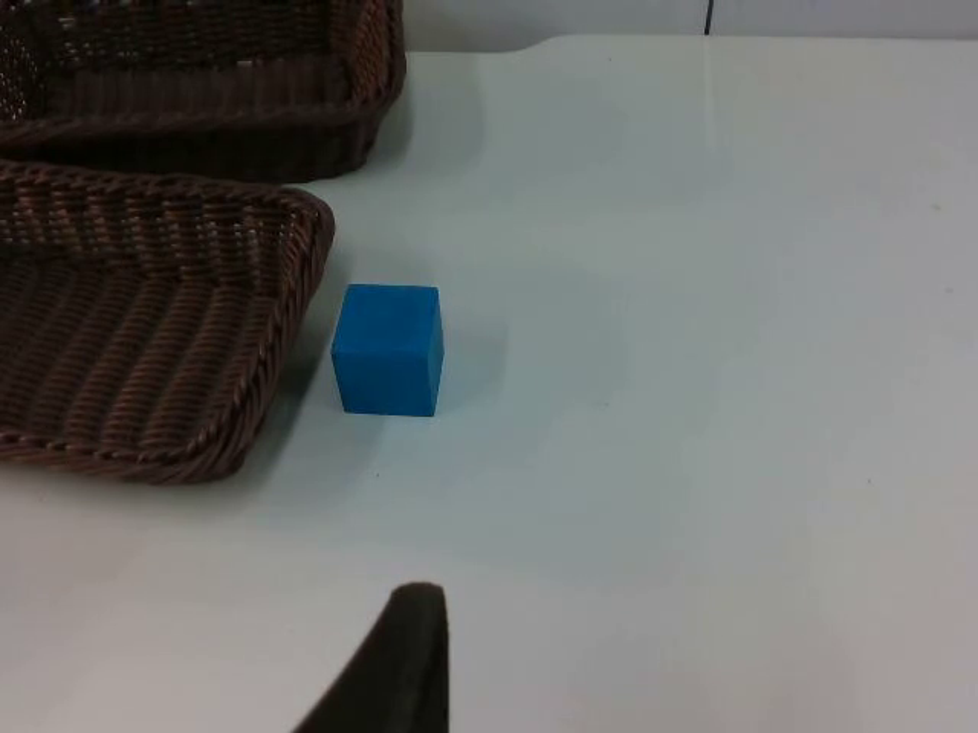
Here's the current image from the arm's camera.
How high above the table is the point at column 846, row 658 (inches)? ~0.0 inches.
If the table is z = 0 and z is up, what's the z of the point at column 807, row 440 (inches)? ~0.0 inches.
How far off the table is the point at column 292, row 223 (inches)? ~2.3 inches.
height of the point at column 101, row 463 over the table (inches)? ~2.2 inches.
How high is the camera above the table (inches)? ~15.3 inches.
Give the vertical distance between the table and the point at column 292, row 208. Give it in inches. ~2.6 inches.
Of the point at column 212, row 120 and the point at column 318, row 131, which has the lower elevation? The point at column 318, row 131.
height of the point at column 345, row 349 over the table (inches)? ~1.9 inches.
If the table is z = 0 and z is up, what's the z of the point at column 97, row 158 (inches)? ~2.0 inches.
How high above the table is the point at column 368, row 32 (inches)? ~2.0 inches.
